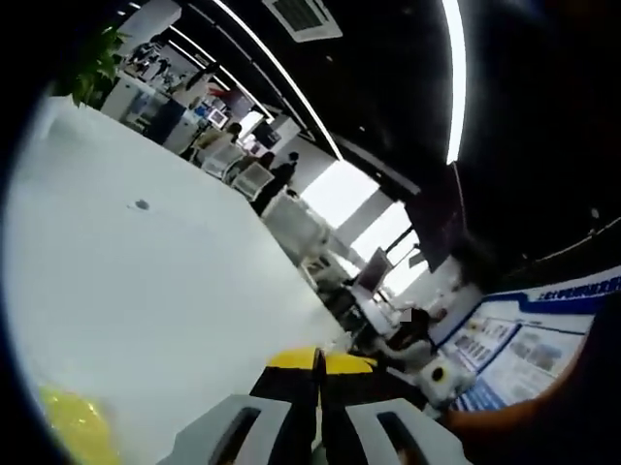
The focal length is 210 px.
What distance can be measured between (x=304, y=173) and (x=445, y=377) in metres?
5.823

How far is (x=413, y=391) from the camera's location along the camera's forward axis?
25.1 cm

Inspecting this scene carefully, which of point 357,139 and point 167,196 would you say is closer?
point 167,196

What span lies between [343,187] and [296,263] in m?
4.037

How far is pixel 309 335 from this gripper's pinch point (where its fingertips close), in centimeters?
46.6

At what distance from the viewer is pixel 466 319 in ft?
10.185

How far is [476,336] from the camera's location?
2121mm

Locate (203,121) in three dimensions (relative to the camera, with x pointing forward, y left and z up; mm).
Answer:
(2411, 1915, 2109)

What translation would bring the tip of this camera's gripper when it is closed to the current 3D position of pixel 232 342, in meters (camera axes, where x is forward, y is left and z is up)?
(0.193, 0.157, -0.113)

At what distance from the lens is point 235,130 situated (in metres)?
2.108

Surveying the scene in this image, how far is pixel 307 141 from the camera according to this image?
5669 mm

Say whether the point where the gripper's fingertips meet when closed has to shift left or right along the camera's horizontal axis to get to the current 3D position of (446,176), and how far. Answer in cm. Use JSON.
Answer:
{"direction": "right", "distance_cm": 54.1}

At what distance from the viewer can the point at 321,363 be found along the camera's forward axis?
3.74 inches

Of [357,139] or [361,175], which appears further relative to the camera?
[361,175]

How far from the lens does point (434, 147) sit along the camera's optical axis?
2357 millimetres

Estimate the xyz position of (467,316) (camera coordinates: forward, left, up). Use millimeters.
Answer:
(3183, -2906, -1294)

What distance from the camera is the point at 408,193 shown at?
4007mm

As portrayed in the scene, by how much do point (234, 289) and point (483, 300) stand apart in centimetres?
441.6

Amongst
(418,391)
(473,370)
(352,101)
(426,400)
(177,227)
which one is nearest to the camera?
(426,400)

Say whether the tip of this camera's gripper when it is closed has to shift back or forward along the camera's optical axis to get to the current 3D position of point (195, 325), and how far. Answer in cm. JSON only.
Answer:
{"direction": "forward", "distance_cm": 15.4}

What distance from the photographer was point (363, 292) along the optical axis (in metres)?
1.002

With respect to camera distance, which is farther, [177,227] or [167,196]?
[167,196]

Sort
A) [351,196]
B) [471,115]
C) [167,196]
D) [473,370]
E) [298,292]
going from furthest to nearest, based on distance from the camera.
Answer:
[351,196] → [473,370] → [471,115] → [298,292] → [167,196]

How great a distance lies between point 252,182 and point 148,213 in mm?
2633

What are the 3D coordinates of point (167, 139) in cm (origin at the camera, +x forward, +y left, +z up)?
(180.8, 202.5, 148.1)

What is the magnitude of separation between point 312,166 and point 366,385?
5942 millimetres

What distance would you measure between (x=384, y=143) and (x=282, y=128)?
3265 millimetres
